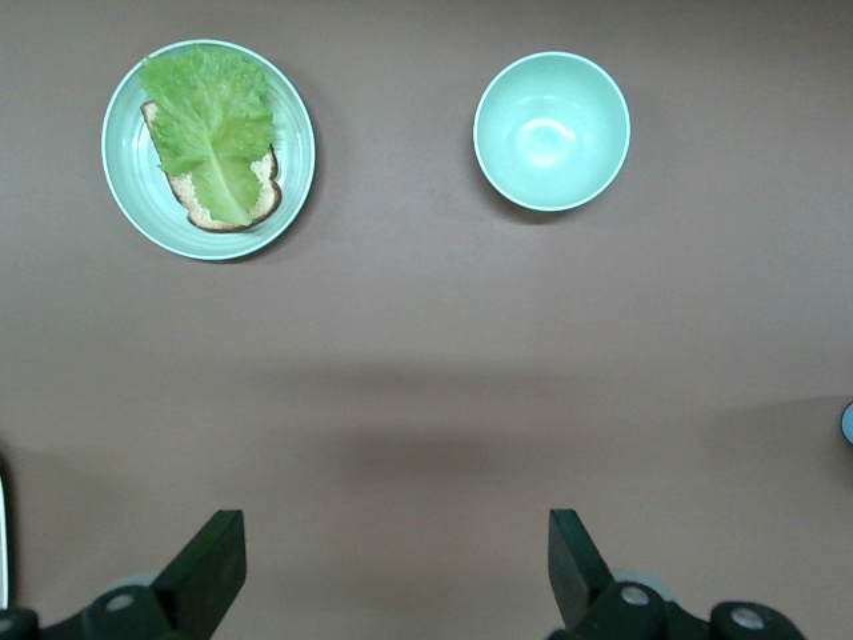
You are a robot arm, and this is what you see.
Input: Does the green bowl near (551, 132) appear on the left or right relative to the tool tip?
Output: Right.
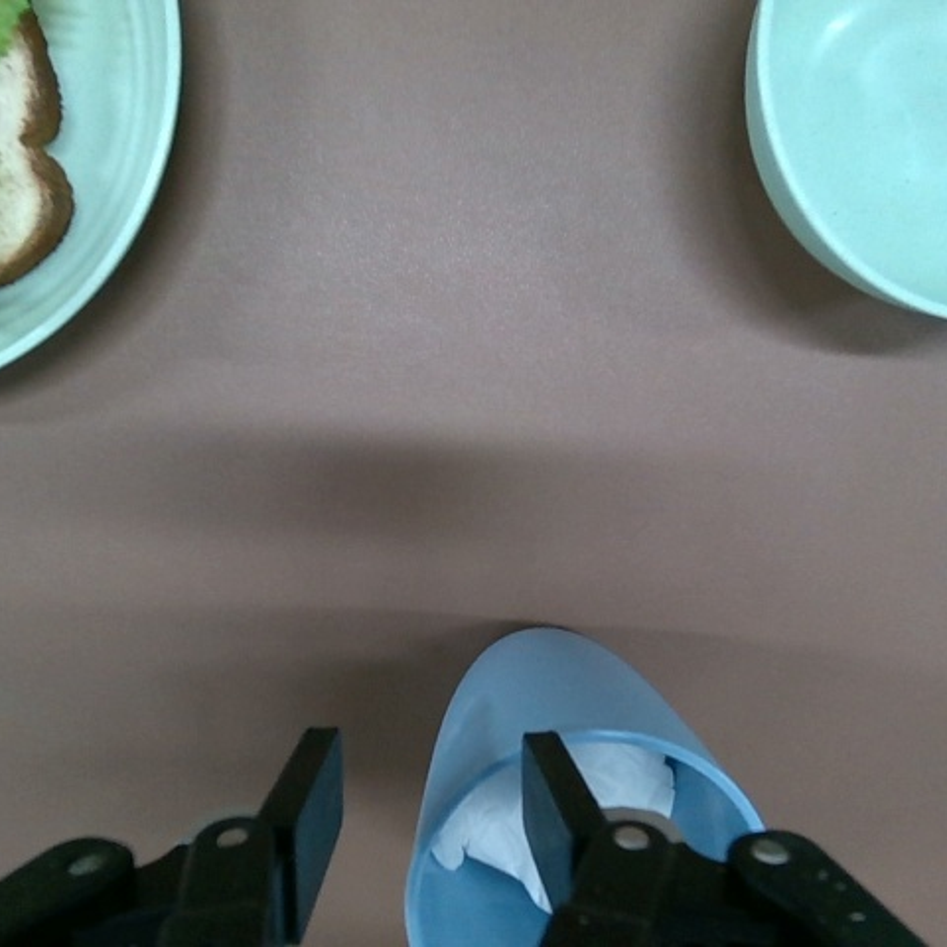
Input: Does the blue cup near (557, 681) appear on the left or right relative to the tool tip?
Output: Right.
